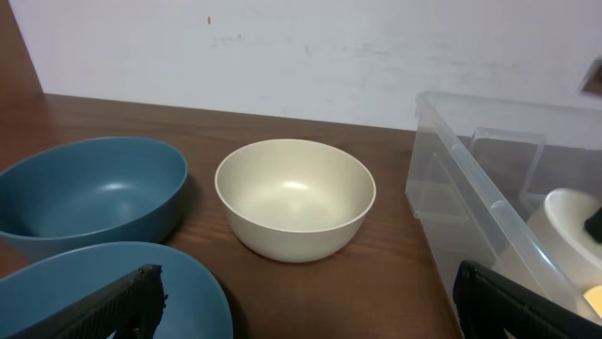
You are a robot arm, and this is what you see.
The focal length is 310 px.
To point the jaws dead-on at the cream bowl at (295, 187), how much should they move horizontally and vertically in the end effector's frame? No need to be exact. left 1 cm, then down 12 cm
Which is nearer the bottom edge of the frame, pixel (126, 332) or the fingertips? pixel (126, 332)
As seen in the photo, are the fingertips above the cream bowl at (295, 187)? no
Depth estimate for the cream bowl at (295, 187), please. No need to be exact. 39 cm
